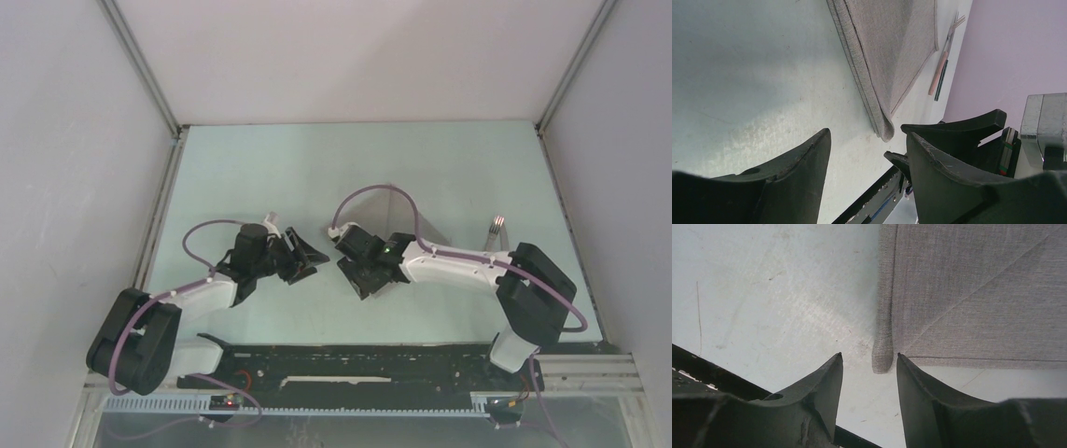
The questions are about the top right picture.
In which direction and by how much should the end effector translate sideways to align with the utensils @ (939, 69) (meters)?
right by 0.18
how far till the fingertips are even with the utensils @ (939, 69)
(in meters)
0.32
